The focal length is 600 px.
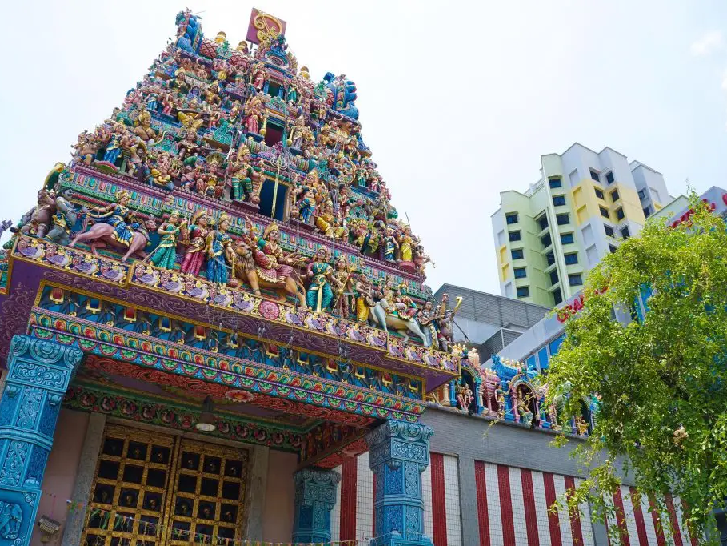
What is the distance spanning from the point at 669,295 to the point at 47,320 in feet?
33.9

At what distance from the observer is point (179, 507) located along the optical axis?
38.2 ft

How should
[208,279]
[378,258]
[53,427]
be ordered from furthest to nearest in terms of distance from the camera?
[378,258], [208,279], [53,427]

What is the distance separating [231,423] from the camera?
41.2ft

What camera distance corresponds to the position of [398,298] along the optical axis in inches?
534

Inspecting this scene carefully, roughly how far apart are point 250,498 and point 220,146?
8.36 meters

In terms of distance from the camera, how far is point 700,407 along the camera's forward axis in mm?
9705

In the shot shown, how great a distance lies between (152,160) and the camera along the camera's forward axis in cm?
1346

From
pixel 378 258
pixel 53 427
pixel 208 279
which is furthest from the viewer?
pixel 378 258

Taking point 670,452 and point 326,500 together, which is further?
point 326,500

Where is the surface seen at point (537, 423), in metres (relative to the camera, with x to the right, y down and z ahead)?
(4.64, 4.01, 16.08)

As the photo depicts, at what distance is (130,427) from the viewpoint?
11878 mm

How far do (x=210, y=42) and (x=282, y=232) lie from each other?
8044mm

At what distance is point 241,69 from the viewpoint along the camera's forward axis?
18.4m

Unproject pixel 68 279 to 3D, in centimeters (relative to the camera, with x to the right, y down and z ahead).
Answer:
(-442, 9, 900)

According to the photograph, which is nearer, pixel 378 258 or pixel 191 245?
pixel 191 245

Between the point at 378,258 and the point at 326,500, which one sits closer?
the point at 326,500

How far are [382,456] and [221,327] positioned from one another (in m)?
3.76

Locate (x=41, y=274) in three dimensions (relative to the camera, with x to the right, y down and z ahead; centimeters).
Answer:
(-476, 2, 889)

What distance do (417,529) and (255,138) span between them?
1065cm

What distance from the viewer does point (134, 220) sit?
38.9ft

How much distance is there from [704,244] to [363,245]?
24.2 ft

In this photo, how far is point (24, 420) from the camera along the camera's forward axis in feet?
26.9
